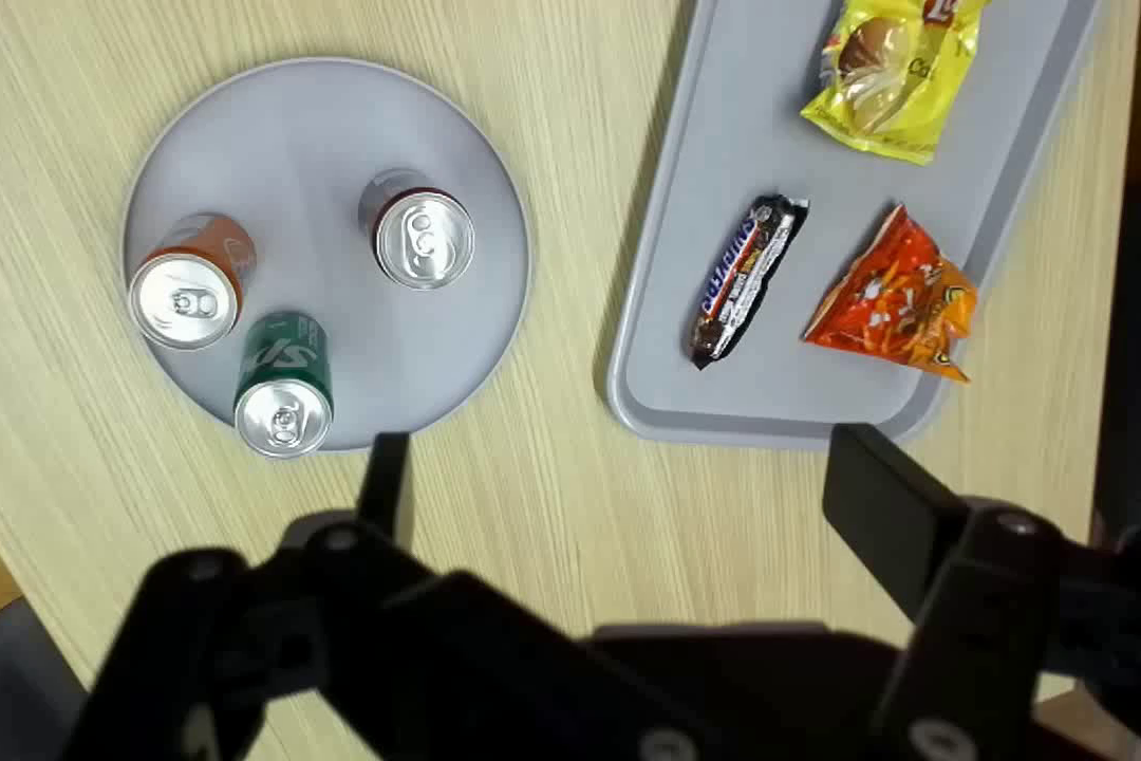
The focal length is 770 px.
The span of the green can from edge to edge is 5.0 centimetres.
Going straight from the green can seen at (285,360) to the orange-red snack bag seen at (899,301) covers 44.0 centimetres.
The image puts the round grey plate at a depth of 48.6 centimetres.
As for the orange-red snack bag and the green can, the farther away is the orange-red snack bag.
